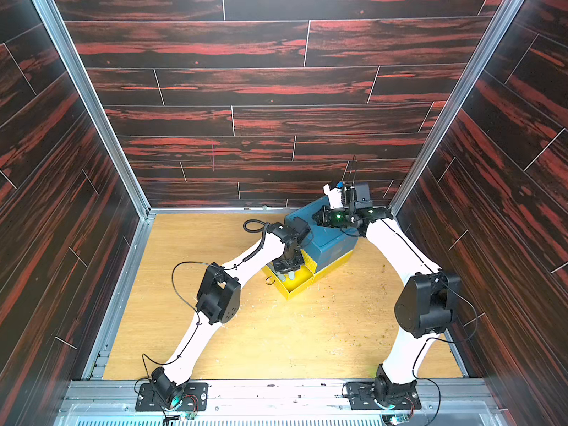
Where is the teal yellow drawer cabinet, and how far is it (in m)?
(327, 245), 0.825 m
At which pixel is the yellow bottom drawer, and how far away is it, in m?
(304, 277), 0.994 m
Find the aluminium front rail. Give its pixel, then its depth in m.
(230, 402), 0.746 m
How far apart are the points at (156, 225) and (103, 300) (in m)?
0.386
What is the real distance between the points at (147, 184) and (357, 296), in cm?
98.4
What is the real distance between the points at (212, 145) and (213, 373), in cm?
78.9
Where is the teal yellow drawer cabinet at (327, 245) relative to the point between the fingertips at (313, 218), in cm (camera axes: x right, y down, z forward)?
2.5, 9.4, -8.7
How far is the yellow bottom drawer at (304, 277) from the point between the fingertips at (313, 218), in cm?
23.6
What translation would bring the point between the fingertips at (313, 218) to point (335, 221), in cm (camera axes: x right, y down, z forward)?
4.0, 1.9, -12.2
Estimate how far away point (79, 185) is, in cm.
82.0
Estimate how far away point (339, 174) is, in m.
1.104
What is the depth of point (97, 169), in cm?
91.3
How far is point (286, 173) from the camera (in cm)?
109.5
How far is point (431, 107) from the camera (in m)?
0.893
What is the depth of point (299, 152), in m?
1.010
